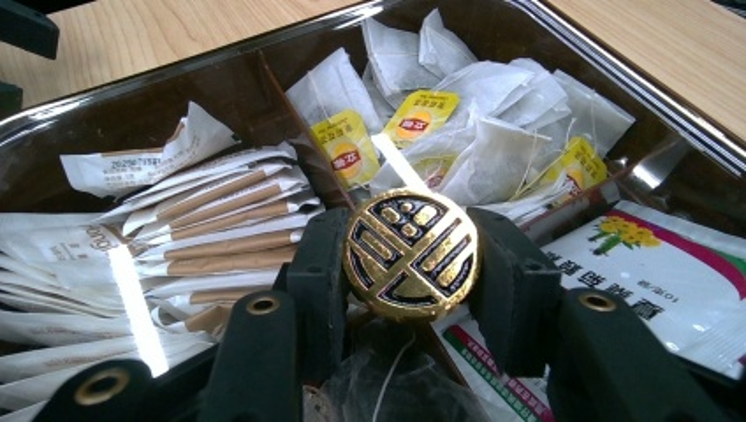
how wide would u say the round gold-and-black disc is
roughly 3.1 centimetres

